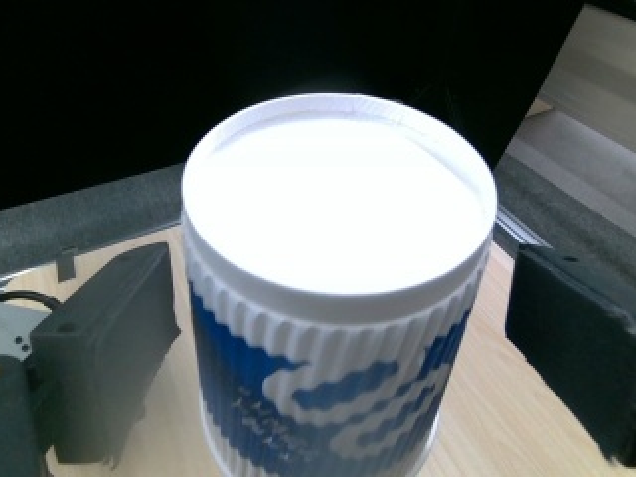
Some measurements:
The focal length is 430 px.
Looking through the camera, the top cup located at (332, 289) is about 7.3 cm away.
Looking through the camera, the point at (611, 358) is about 7.6 cm away.
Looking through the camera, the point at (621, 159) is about 182.2 cm away.
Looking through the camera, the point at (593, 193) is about 172.3 cm away.
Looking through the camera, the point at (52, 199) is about 156.1 cm away.
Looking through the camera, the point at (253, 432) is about 9.8 cm away.
